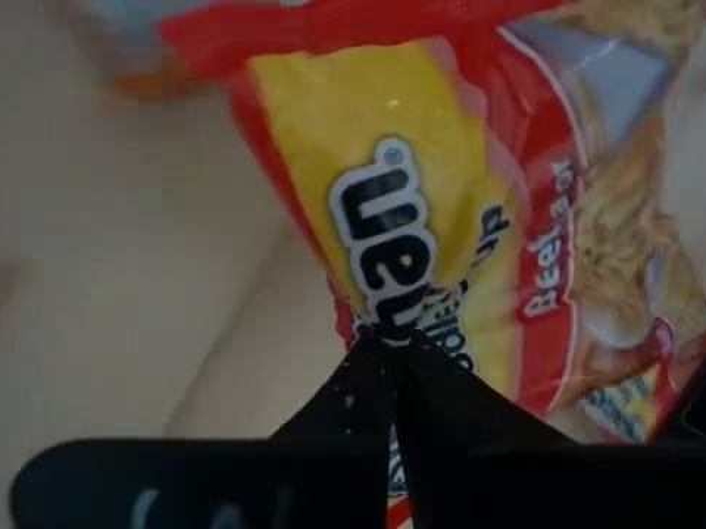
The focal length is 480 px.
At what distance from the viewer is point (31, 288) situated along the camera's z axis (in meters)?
0.161

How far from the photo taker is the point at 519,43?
9.8 cm

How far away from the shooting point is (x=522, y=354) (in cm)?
13.7

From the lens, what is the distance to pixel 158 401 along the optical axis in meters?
0.190

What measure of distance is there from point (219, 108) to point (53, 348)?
105 millimetres

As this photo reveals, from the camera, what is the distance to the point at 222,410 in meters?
0.203

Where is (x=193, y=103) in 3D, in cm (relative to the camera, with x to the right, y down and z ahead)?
(-5.6, -5.6, 16.6)

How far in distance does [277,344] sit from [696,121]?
10.93 inches

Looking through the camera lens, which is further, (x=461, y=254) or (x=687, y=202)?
(x=687, y=202)

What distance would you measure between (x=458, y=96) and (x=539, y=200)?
0.111 ft

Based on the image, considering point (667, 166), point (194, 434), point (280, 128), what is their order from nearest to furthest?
point (280, 128) < point (194, 434) < point (667, 166)

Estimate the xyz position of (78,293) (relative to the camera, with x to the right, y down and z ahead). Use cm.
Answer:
(-9.7, 1.0, 16.7)

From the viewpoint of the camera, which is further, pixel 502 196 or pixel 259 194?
pixel 259 194

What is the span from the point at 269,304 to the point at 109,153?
0.270 feet

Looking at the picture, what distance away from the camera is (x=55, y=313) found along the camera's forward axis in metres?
0.166

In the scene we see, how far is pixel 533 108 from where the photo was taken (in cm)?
9.8

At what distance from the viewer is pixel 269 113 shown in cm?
8.2

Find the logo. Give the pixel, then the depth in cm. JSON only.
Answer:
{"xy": [377, 257], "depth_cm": 8.8}
